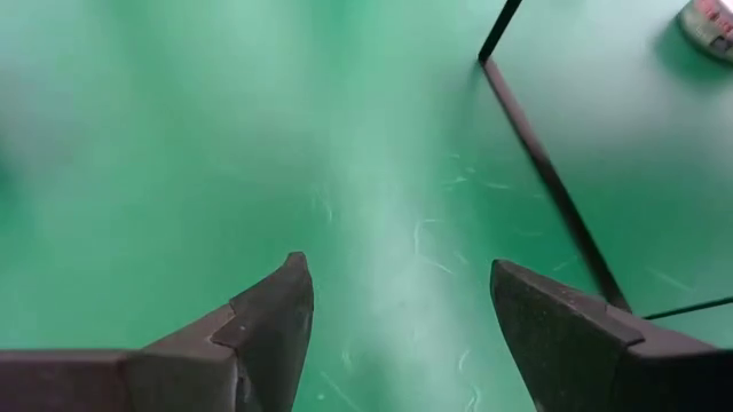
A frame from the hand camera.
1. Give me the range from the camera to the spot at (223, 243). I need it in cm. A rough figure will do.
18cm
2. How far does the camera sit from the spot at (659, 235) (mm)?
226mm
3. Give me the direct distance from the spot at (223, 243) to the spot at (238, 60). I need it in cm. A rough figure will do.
12cm
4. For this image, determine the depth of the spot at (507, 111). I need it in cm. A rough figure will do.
25cm
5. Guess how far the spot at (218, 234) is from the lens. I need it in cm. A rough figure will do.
18cm
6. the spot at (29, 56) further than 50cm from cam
no
